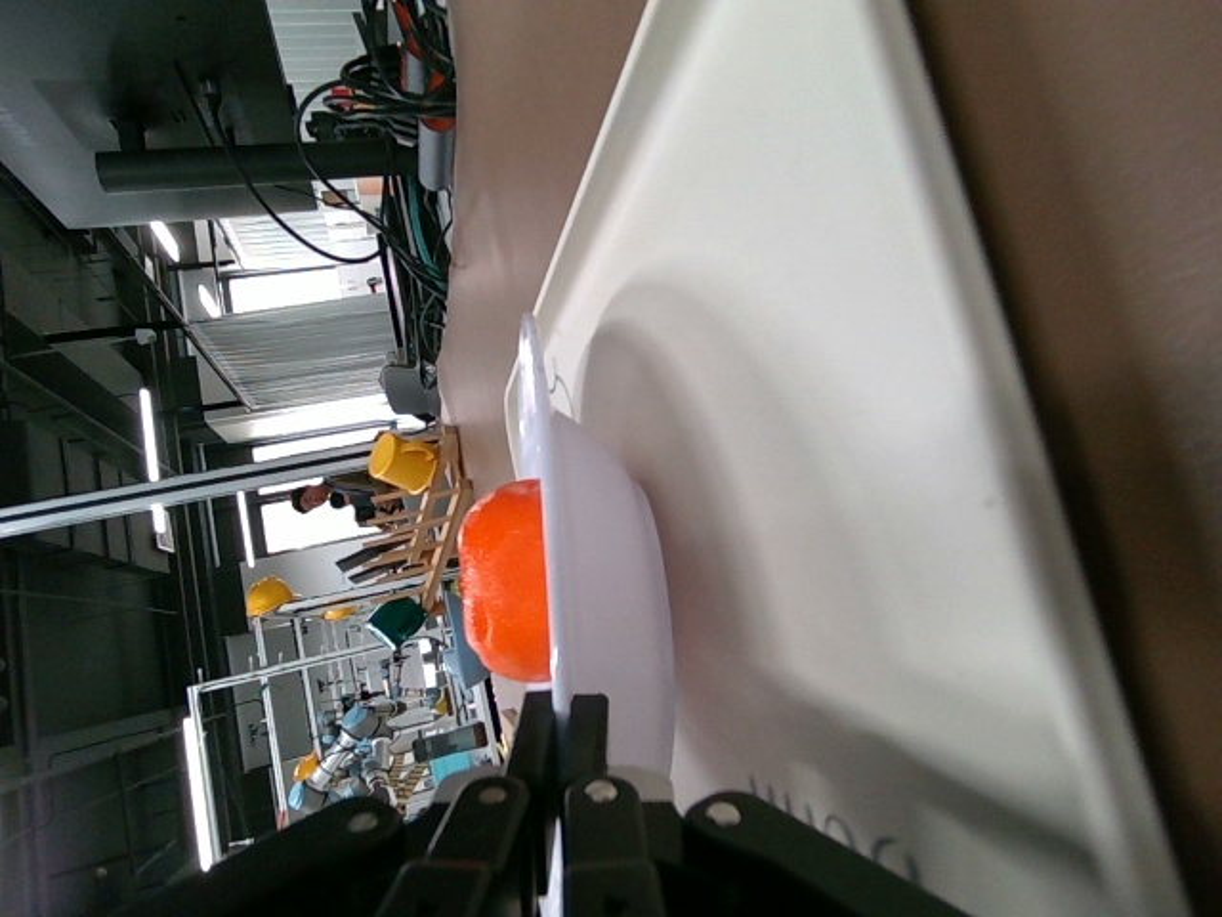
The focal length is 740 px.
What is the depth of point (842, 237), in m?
0.12
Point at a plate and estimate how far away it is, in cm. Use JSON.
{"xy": [621, 574], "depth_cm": 18.8}
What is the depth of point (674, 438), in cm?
21.9
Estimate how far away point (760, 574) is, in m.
0.18
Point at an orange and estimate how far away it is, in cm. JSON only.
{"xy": [508, 581], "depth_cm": 23.2}
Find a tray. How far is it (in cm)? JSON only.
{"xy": [802, 384], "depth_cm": 14.5}
